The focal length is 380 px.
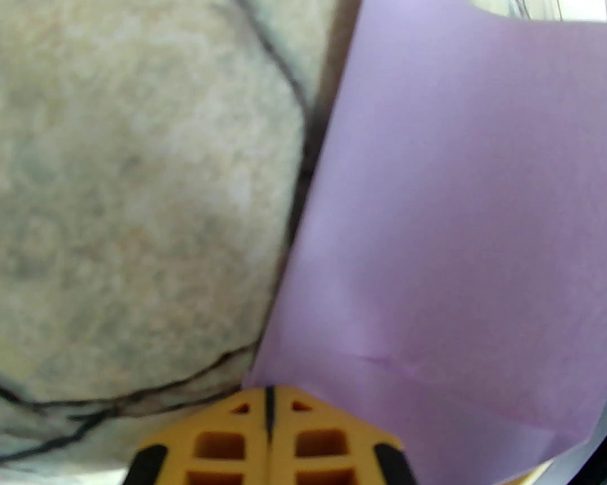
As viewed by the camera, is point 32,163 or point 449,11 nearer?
point 32,163

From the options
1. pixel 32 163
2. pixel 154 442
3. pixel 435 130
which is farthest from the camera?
pixel 435 130

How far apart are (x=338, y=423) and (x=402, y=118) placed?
6.7 cm

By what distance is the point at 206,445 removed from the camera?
71mm

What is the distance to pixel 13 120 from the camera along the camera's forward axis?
0.119ft

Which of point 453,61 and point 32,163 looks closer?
point 32,163

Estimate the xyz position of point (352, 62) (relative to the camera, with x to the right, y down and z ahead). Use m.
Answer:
(0.010, -0.035, 0.067)

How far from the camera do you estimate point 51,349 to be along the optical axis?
0.171 ft

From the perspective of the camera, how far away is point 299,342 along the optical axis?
8.8 centimetres

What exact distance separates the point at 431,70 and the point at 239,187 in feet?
0.17

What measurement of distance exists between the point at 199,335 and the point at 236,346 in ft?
0.04

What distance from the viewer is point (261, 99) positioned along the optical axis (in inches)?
2.37

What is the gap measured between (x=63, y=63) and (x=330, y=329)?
0.259 ft

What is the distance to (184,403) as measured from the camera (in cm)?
7.8

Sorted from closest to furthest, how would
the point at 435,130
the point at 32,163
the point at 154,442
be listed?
the point at 32,163, the point at 154,442, the point at 435,130

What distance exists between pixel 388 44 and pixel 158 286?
66mm

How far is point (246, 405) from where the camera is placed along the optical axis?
80 millimetres

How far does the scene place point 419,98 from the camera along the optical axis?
0.08 metres

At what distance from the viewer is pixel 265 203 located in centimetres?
7.0

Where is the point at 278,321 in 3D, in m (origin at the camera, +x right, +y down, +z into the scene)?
(-0.005, 0.018, 0.084)

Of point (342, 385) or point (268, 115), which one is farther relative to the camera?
point (342, 385)

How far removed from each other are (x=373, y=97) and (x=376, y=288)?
0.04m

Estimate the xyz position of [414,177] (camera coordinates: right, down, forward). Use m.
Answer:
(0.026, -0.015, 0.084)
